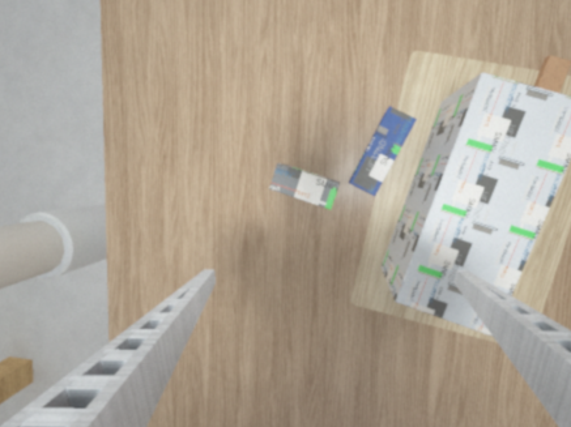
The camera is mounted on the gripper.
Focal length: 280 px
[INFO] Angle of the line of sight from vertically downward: 14°
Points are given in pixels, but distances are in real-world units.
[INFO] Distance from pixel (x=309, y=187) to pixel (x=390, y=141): 9.7 centimeters
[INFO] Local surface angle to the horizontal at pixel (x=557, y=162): 0°
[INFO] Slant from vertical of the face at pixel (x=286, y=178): 90°
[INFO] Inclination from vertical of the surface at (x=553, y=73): 90°
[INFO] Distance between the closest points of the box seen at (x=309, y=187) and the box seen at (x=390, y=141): 1.0 centimeters
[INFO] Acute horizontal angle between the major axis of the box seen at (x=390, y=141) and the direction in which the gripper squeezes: 63°
